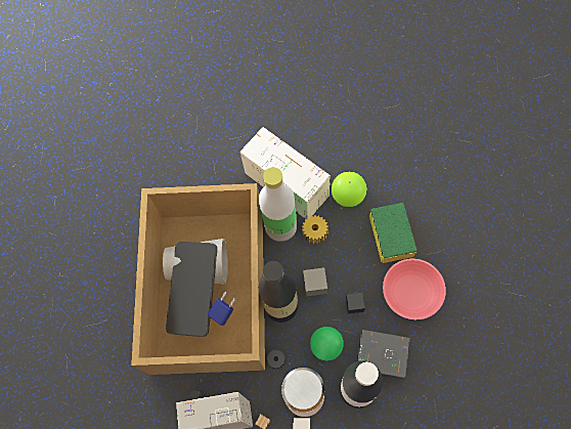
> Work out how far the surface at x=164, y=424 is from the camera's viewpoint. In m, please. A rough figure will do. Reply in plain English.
Along the camera's viewing axis, the surface at x=164, y=424 is 1.10 metres out.
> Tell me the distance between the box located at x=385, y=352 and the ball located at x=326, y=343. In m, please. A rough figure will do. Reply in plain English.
Going straight from the box located at x=385, y=352 to the ball located at x=326, y=343 covers 0.10 metres.
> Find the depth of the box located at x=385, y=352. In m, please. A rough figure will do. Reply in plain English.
The range from the camera to the box located at x=385, y=352 is 1.09 metres.
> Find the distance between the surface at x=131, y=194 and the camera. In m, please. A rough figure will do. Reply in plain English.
The distance between the lens and the surface at x=131, y=194 is 1.25 metres.
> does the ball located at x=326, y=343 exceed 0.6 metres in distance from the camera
yes
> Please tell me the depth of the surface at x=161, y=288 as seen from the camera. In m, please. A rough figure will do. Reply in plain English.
From the viewpoint of this photo, the surface at x=161, y=288 is 1.18 metres away.
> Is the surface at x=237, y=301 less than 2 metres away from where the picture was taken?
yes
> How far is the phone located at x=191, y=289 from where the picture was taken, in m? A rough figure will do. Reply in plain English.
The estimated depth of the phone located at x=191, y=289 from the camera is 1.10 metres.
